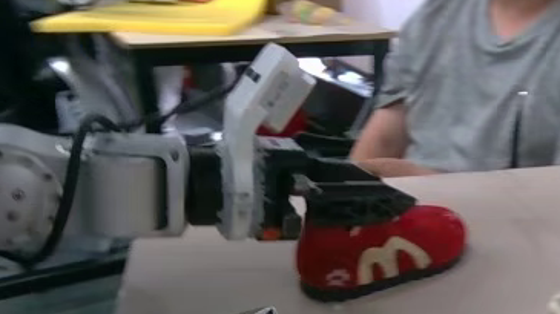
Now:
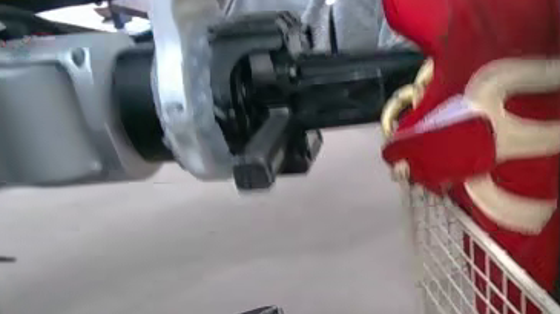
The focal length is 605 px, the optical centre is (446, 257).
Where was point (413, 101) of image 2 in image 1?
moved
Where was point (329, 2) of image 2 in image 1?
[521, 95]
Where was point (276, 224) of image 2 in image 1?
[416, 311]
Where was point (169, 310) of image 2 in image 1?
out of view
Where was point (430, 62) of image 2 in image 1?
moved
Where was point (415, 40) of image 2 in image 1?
moved
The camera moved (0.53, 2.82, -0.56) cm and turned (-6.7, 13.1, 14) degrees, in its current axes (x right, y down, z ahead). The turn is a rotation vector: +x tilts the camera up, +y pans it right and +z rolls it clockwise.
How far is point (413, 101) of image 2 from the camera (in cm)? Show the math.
In image 1: it moved, so can't triangulate
Depth ≈ 21.9 cm
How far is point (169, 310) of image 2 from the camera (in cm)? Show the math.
In image 1: out of view, so can't triangulate
Depth ≈ 34.6 cm
